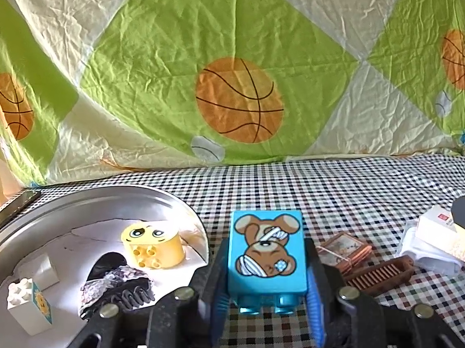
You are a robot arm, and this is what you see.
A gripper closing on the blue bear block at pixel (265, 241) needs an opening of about 0.031 m.
